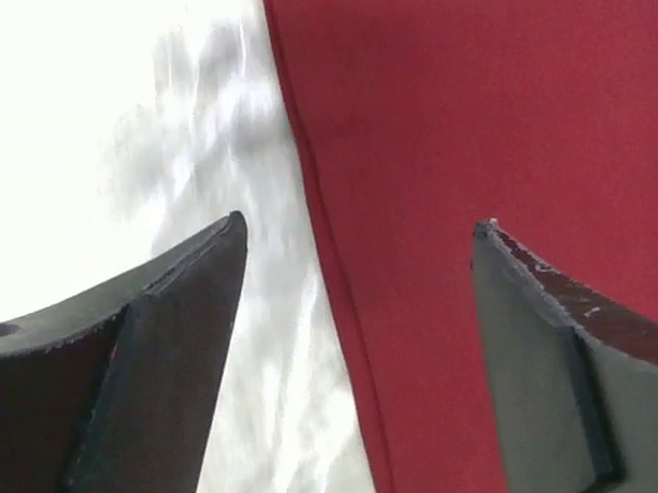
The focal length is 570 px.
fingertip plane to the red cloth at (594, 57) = 15.4 cm
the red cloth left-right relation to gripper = right
